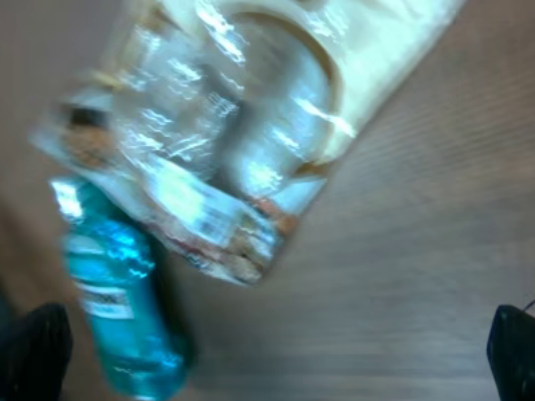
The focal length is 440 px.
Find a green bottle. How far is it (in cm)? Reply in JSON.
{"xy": [110, 262], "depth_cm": 28.6}
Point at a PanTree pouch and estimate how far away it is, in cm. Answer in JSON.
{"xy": [286, 19], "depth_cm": 18.9}
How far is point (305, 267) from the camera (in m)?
0.23
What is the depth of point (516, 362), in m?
0.08
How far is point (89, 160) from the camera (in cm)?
25.1
